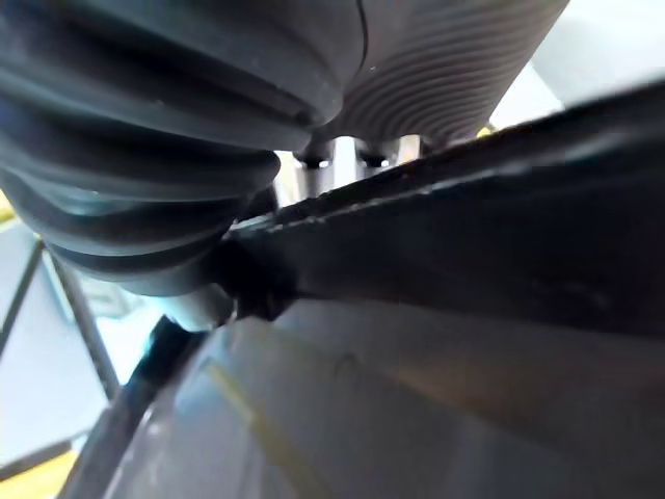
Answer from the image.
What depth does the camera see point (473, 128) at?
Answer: 92 mm
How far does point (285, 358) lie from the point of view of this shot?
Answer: 93 mm
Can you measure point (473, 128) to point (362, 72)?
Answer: 45 mm
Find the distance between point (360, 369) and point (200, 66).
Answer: 68 mm
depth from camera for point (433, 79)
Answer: 72 mm
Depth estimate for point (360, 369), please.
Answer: 76 mm
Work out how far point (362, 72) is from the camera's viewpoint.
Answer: 65 mm
